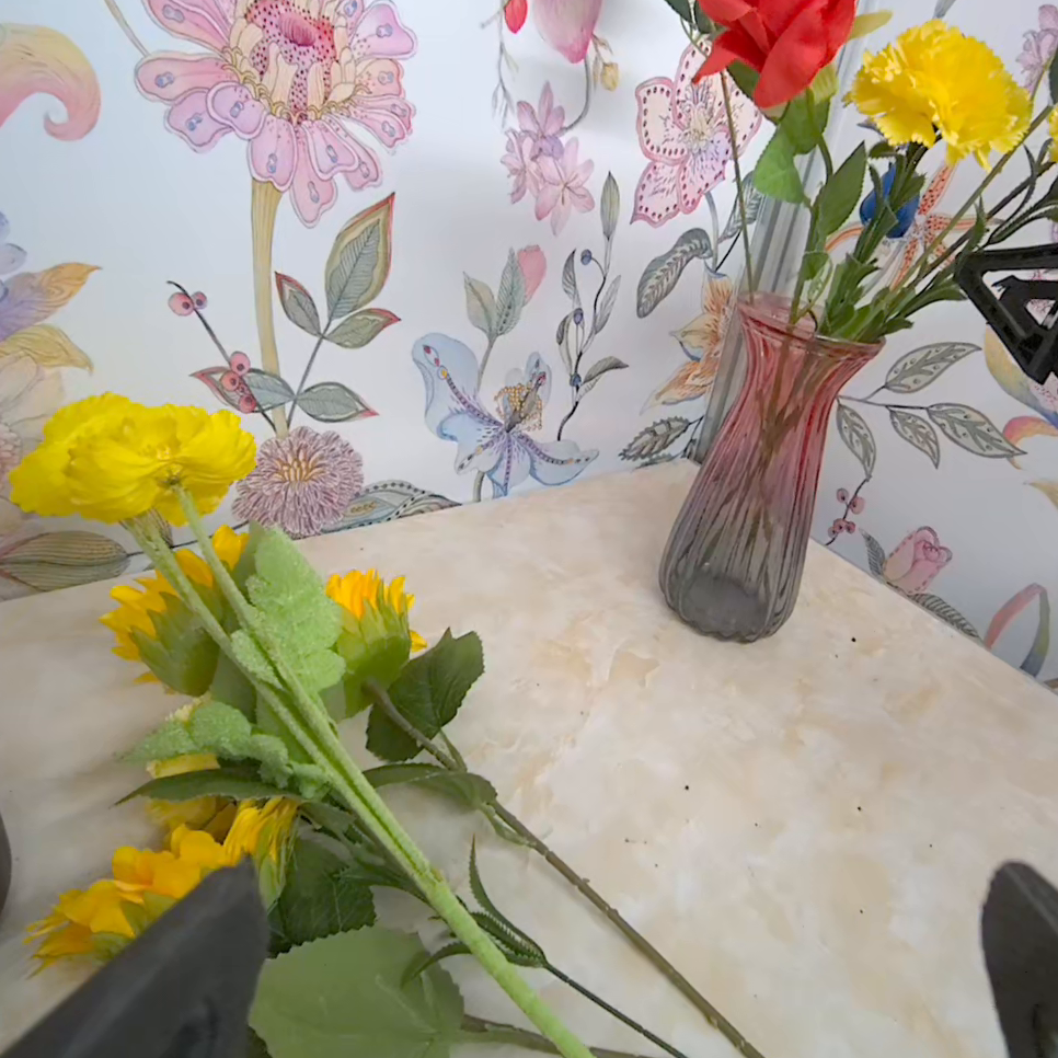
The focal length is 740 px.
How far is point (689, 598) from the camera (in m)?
0.523
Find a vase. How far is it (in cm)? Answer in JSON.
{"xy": [740, 533], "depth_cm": 49.7}
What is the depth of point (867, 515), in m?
0.750
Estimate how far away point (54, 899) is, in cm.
28.2
